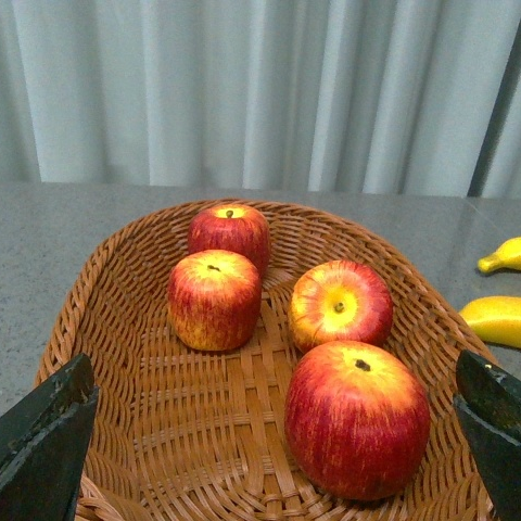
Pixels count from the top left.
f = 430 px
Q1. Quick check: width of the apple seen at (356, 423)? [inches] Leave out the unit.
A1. 2.6

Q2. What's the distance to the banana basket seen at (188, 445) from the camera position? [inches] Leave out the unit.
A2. 9.5

